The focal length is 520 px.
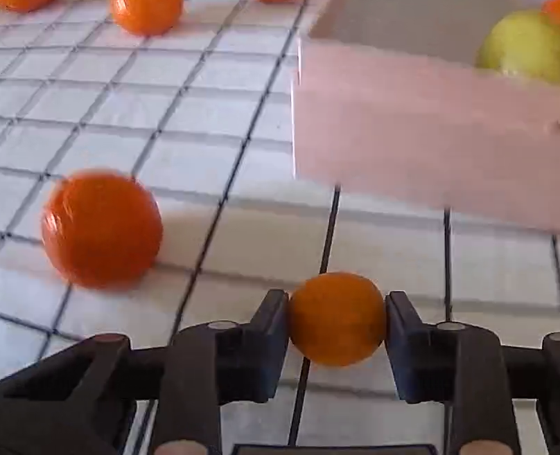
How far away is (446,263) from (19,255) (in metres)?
0.179

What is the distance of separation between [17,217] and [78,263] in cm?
7.2

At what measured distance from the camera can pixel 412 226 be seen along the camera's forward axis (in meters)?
0.207

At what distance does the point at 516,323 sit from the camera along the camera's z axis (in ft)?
0.567

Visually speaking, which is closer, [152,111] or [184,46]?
[152,111]

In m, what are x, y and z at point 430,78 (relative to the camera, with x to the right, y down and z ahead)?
(0.053, -0.052, 0.171)

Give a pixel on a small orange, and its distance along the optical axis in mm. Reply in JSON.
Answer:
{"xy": [337, 318], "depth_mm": 121}

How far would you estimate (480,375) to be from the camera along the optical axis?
0.077m

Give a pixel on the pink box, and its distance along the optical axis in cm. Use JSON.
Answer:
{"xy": [509, 158], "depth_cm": 18.2}

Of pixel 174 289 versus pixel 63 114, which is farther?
pixel 63 114

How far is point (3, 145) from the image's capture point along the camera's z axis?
0.256 metres

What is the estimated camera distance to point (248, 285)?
192 millimetres

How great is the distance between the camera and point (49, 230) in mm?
174

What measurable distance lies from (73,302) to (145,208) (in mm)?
49

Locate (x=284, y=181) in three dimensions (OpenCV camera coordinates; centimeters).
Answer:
(0.2, -2.0, 22.8)

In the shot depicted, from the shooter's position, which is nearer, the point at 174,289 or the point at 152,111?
the point at 174,289

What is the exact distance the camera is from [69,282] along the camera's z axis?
7.66 inches

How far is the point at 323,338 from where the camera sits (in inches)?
4.82

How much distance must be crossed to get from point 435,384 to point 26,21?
41.0 centimetres
